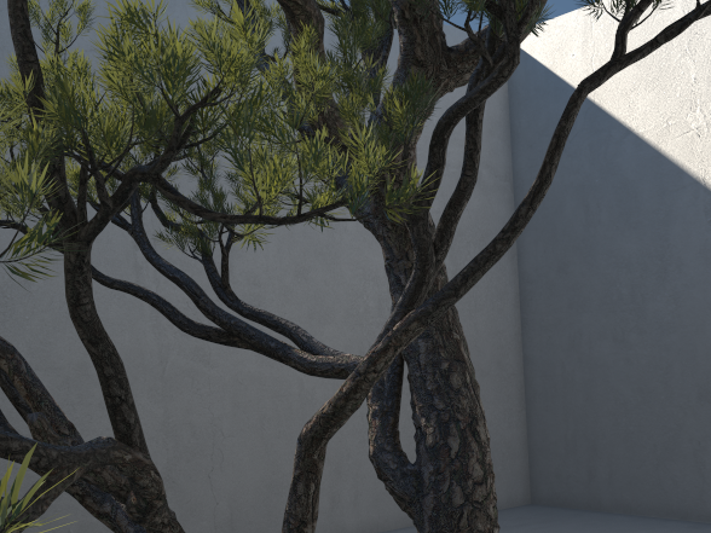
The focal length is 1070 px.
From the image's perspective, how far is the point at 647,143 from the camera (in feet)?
18.1

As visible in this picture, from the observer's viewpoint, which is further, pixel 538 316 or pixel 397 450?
pixel 538 316

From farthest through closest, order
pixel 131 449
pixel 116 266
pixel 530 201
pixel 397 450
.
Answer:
pixel 116 266
pixel 397 450
pixel 530 201
pixel 131 449

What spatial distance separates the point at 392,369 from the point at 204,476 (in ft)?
9.94

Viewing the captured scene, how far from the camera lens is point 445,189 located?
19.6ft

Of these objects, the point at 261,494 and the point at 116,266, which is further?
the point at 261,494

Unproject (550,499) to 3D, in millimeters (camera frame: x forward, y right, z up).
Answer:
(6023, 1119, -1337)

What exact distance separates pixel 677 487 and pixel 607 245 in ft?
4.36

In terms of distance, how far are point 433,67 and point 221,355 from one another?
3.29 metres

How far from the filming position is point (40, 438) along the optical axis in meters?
1.44

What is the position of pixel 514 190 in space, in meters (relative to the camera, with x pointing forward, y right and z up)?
(6.29, 0.94, 0.45)

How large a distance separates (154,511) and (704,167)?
438 centimetres

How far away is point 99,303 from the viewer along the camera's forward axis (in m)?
4.72

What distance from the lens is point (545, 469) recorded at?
6.06 m

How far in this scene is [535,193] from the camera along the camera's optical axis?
4.78ft

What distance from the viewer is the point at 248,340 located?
226 cm

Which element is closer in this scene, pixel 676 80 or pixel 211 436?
pixel 211 436

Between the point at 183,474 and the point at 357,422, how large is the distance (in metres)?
1.01

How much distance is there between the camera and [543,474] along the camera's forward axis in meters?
6.07

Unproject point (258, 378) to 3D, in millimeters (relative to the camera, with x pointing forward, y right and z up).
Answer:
(5149, -468, -542)

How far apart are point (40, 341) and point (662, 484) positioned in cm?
313

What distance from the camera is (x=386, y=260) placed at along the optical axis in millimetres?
2097

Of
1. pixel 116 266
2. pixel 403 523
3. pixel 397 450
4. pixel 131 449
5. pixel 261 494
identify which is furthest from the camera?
pixel 403 523
